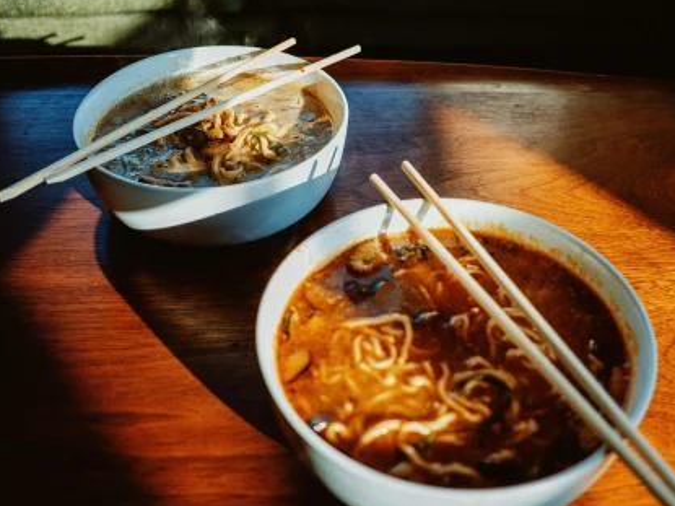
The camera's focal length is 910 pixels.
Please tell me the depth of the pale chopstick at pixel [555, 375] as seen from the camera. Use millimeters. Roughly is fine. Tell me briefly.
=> About 401 mm from the camera.
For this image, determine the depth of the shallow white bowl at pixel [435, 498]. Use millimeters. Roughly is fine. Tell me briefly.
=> 375 mm or so.
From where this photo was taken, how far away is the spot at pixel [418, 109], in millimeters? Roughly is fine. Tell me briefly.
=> Estimated at 772 mm.
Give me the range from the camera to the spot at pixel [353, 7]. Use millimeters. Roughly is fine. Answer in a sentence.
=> That's 1381 mm.
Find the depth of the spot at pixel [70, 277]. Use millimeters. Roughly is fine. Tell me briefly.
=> Maybe 597 mm.
